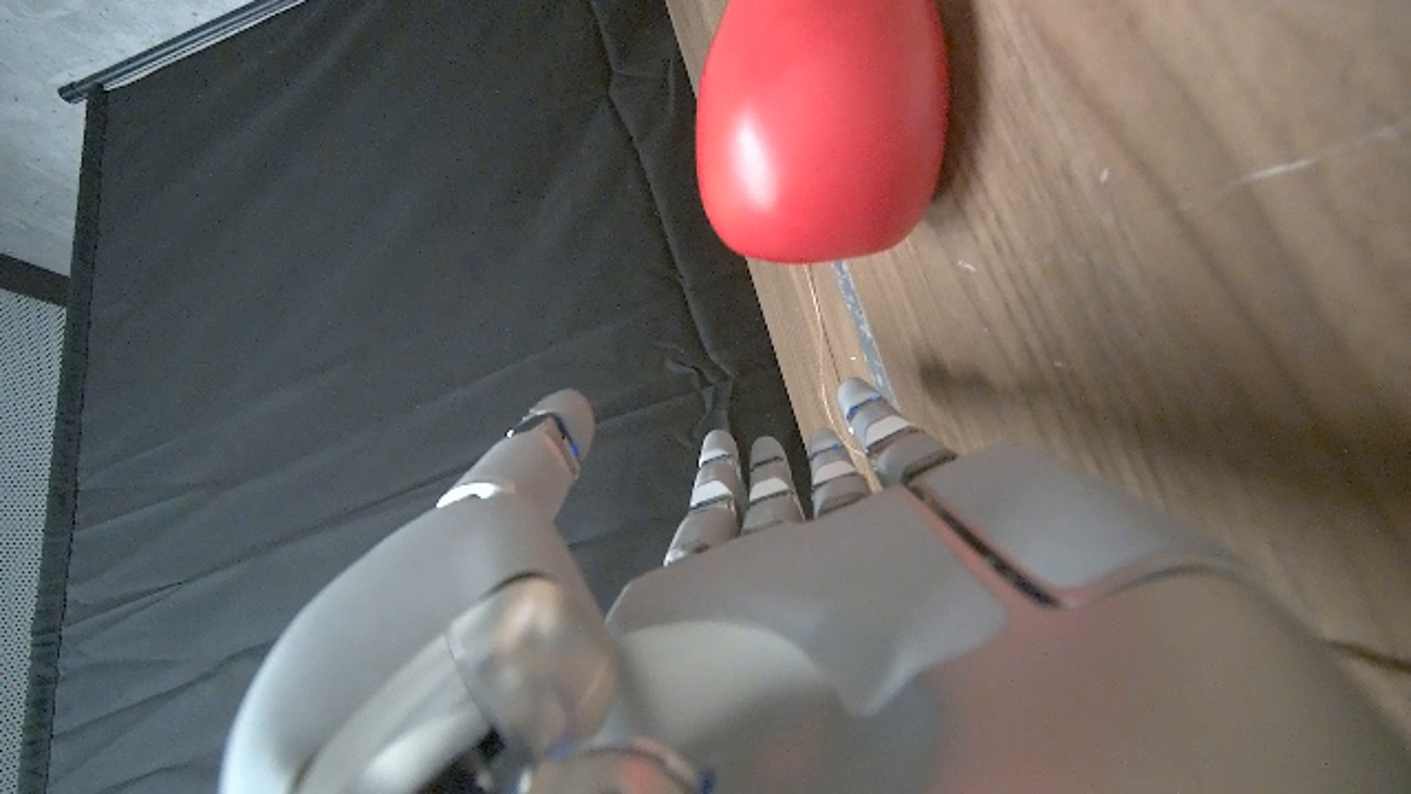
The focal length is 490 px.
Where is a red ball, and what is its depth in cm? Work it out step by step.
Position in the image: (823, 122)
Endpoints: (697, 131), (944, 131)
Apparent size = 944 - 697 = 247 px
Actual size ~ 6.7 cm
Depth = focal length * actual size / apparent size = 490 * 6.7 / 247 = 13.3 cm
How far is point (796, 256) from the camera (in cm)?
14.6
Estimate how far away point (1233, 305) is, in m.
0.086
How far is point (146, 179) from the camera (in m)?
0.696
